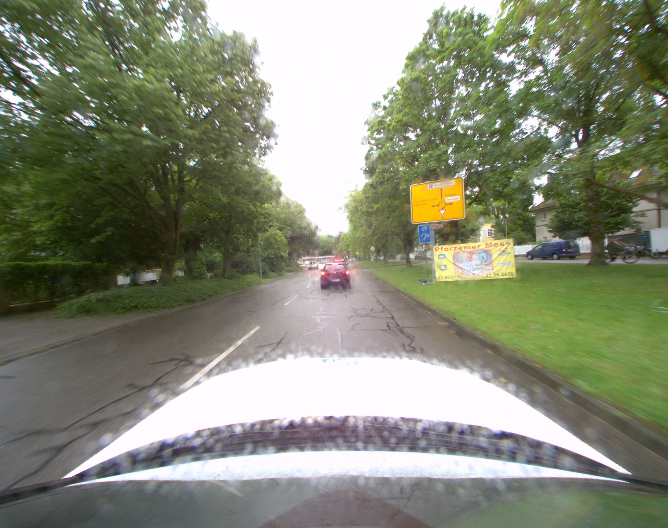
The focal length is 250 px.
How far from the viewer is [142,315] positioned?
876 cm

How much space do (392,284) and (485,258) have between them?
4761mm

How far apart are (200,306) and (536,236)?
52084 mm

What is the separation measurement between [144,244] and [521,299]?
17928 millimetres

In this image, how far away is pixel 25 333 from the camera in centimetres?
678

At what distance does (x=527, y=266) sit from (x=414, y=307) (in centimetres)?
1239

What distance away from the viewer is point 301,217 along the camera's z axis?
40476 millimetres

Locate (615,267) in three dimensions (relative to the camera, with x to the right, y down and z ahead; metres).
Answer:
(12.53, 0.16, 11.02)

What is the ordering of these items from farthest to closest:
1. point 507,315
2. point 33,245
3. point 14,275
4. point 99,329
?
point 33,245 → point 14,275 → point 99,329 → point 507,315

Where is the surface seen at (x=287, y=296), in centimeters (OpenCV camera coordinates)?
(-209, 143, 1134)

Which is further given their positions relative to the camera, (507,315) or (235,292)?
(235,292)

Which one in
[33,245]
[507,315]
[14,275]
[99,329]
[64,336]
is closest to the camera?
[507,315]

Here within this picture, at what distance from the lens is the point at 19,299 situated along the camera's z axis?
31.2ft

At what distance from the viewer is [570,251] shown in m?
22.5

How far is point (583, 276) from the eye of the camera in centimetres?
951

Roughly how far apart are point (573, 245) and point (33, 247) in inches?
1502

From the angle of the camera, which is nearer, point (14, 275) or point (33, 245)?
point (14, 275)

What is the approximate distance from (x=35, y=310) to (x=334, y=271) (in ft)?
39.7

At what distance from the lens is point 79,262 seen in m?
13.7

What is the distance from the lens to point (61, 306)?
8.86 meters

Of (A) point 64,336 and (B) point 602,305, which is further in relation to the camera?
(A) point 64,336

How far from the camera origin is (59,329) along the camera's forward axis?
7.09 m

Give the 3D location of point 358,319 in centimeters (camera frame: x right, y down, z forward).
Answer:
(64, 142, 660)
